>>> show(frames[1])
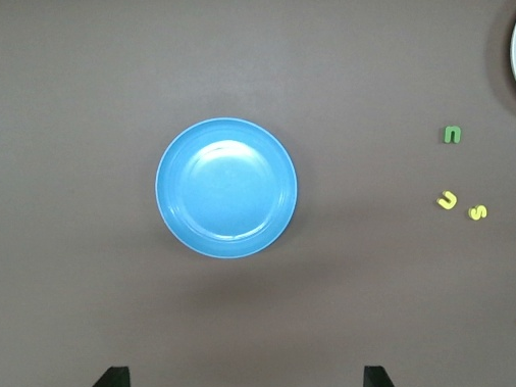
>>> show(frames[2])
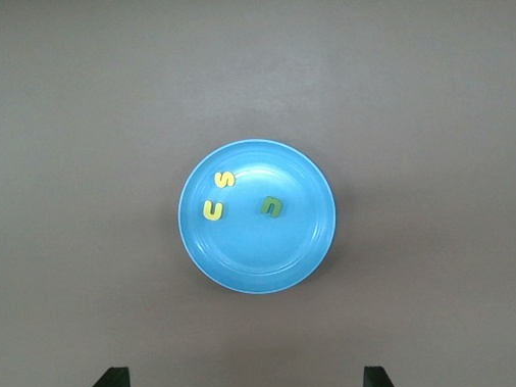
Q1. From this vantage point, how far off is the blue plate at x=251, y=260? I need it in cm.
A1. 53 cm

